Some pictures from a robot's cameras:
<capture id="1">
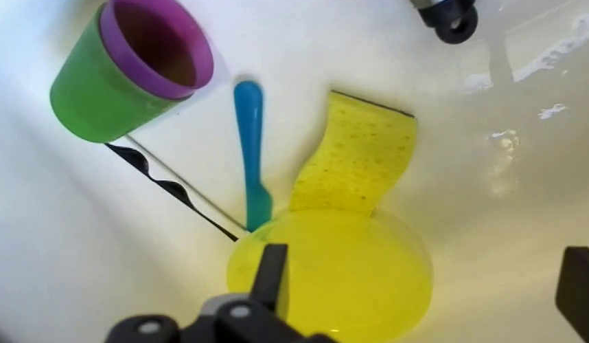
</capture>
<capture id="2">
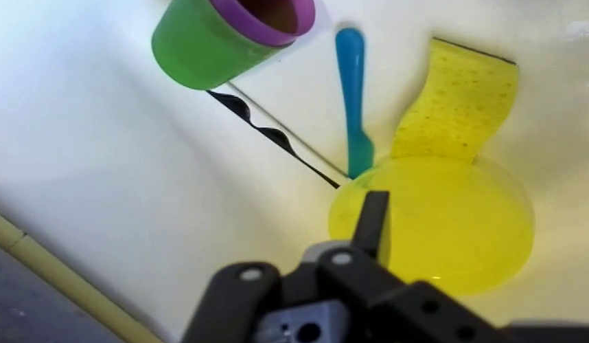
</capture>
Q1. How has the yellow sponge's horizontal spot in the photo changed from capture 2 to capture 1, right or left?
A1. left

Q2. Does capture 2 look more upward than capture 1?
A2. no

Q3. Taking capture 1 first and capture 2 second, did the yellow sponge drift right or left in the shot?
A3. right

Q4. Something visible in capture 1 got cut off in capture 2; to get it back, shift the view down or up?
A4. up

